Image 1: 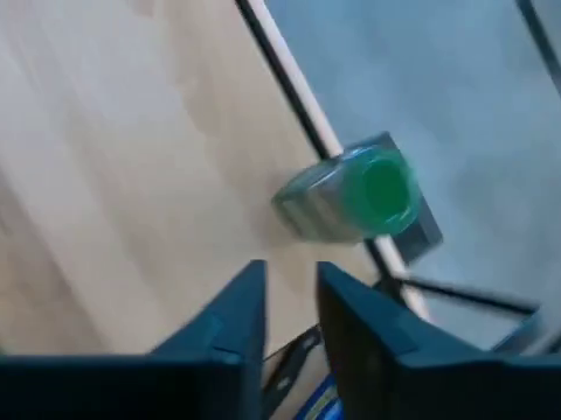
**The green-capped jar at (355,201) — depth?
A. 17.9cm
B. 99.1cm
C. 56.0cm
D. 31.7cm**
A

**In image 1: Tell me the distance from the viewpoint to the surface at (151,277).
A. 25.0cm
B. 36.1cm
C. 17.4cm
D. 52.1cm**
A

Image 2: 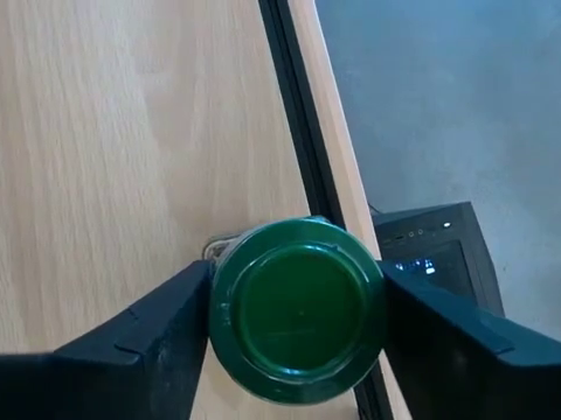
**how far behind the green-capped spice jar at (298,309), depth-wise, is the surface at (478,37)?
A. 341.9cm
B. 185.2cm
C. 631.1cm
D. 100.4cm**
D

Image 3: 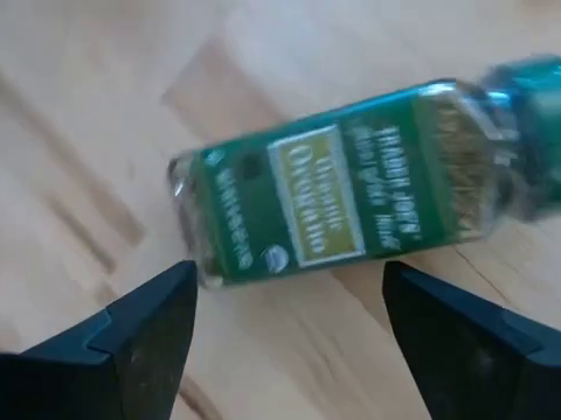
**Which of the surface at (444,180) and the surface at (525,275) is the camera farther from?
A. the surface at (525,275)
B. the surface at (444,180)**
A

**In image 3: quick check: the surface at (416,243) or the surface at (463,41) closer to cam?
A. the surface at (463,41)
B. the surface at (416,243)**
B

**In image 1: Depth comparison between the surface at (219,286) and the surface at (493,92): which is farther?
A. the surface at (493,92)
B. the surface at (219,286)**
A

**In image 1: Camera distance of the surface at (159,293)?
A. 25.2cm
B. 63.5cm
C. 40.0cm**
A

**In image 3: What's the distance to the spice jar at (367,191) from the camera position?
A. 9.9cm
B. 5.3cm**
A

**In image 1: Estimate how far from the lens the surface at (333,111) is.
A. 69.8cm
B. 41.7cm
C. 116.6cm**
C

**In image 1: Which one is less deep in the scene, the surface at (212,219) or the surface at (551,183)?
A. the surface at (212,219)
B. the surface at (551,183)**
A

